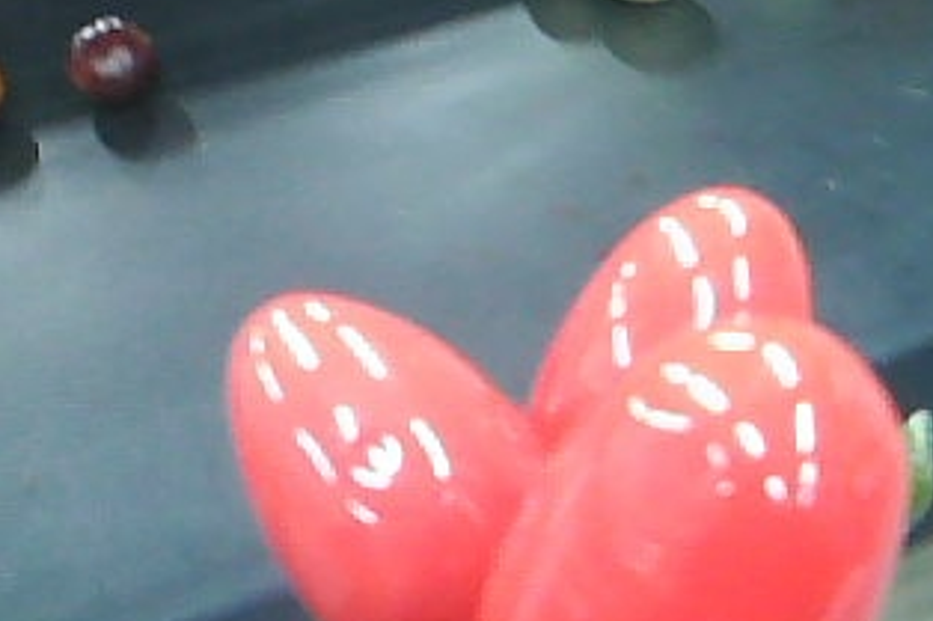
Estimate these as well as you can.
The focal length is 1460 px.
Q1. For a two-finger grasp, how wide is the dark red fruit at (x=114, y=51)?
A1. Approximately 6.0 centimeters.

Q2. please estimate depth for the dark red fruit at (x=114, y=51)
A2. Approximately 104.2 centimeters.

